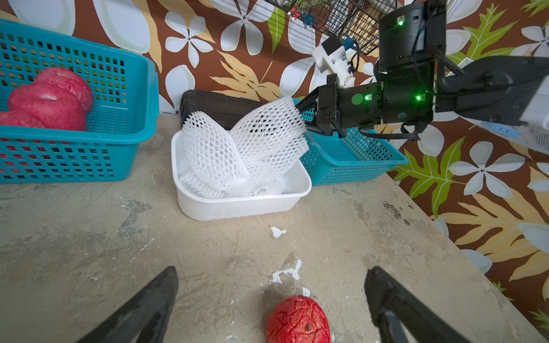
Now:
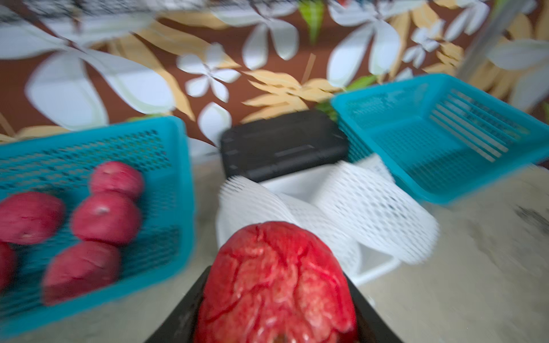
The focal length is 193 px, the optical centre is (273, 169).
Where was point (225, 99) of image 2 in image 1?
[195, 66]
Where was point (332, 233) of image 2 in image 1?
[264, 161]
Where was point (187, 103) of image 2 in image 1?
[161, 54]
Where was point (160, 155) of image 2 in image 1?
[119, 88]
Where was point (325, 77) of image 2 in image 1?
[278, 84]
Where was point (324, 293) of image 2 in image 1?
moved
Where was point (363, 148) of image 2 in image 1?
hidden
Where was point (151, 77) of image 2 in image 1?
[136, 16]
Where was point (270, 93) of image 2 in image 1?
[234, 78]
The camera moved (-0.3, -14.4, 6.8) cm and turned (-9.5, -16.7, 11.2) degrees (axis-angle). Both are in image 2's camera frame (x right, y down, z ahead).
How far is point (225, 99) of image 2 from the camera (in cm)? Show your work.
Match in image 1: (195, 66)
Lens distortion: small, but non-square pixels can throw off triangulation
Estimated depth ≈ 38.3 cm
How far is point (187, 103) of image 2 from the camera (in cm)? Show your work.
Match in image 1: (161, 54)
Lens distortion: small, but non-square pixels can throw off triangulation
Estimated depth ≈ 36.1 cm
